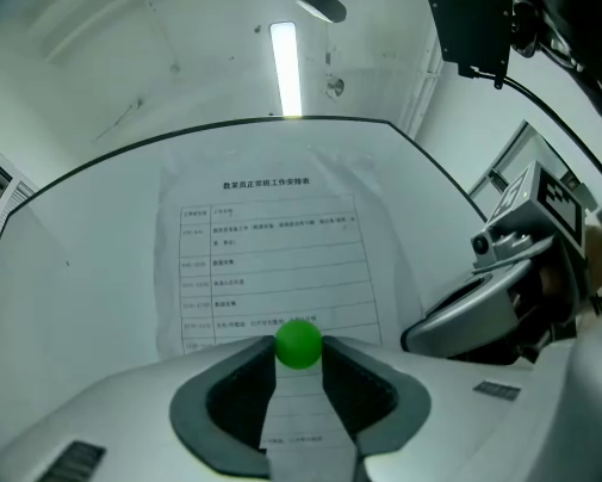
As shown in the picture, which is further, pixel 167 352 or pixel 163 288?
pixel 163 288

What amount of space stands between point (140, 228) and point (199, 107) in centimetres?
212.3

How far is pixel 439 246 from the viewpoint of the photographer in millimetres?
254

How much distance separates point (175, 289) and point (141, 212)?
144mm

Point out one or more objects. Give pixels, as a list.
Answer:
- long ceiling lamp (286, 65)

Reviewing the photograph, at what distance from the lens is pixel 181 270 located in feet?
0.61

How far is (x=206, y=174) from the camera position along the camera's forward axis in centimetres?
26.4

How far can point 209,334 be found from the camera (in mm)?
158

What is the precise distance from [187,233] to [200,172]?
0.391ft

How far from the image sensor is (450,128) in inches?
68.87

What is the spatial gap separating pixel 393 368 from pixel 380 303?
14.7 cm

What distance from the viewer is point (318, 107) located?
1.87 metres

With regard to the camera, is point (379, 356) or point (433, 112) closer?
point (379, 356)

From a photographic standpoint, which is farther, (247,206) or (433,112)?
(433,112)

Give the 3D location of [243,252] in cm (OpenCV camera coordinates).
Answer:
(-6.8, 1.3, 20.9)

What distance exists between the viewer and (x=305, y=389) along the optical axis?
14.4 cm

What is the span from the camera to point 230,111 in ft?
5.63

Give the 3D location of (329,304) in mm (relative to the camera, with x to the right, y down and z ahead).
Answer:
(32, 71, 190)
